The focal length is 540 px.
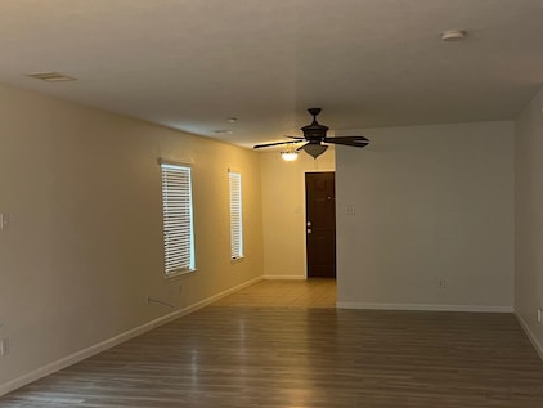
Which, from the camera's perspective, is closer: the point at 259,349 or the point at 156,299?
the point at 259,349

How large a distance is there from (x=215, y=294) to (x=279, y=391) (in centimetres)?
426

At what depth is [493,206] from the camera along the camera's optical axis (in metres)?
6.83

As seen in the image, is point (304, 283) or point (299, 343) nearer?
point (299, 343)

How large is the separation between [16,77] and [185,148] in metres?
3.29

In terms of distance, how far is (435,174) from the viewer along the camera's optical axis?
7074 mm

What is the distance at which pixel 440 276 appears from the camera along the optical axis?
7.07 metres

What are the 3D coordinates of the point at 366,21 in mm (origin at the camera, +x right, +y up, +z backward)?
(511, 979, -2929)

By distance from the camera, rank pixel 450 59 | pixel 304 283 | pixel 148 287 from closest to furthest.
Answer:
1. pixel 450 59
2. pixel 148 287
3. pixel 304 283

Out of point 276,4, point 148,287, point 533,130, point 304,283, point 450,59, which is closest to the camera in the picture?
point 276,4

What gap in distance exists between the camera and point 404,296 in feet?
23.7

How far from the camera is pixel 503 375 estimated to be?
169 inches

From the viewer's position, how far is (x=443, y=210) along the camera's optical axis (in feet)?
23.1

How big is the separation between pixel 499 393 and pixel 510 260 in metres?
3.25

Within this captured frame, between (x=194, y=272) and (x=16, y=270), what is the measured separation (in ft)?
10.8

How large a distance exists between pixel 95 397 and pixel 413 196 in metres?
4.69

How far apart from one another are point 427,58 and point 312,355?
9.48 ft

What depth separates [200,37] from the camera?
3211 mm

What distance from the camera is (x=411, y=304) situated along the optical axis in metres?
7.19

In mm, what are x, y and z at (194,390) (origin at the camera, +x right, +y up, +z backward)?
(-595, -1459, -4234)

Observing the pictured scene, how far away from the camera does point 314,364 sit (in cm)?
479

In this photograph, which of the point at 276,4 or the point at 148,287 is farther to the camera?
the point at 148,287

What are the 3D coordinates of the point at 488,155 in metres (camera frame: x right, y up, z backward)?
(2.78, 0.63, -6.84)
